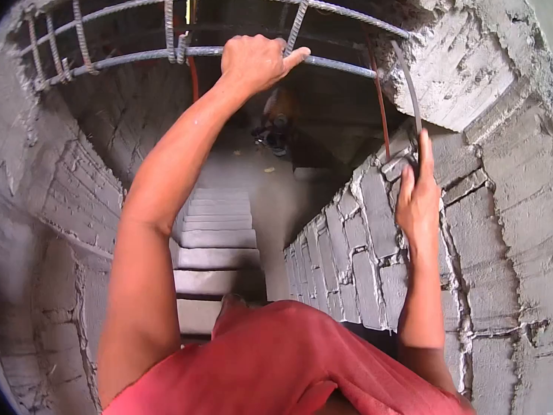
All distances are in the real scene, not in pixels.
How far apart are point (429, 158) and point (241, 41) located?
0.332 meters

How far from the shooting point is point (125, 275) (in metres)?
0.202

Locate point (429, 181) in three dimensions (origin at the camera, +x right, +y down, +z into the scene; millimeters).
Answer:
(225, -39, 282)

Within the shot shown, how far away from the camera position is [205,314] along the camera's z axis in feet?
4.008

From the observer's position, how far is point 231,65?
286 millimetres

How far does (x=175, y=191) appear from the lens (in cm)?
27.0

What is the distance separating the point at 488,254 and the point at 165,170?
699 millimetres

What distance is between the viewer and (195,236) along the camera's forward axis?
1964 millimetres

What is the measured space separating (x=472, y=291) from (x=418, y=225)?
15.91 inches

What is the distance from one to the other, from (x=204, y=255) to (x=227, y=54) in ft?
5.439

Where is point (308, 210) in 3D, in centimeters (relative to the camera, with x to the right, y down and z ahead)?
(45.8, 4.8, 327.4)

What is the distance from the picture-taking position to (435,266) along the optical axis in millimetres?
296

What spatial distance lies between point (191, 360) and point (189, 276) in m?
1.355

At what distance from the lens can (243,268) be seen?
164.5 cm

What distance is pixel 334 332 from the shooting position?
324 mm

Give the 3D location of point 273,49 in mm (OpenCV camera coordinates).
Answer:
(-10, -234, 281)

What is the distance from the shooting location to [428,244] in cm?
29.1
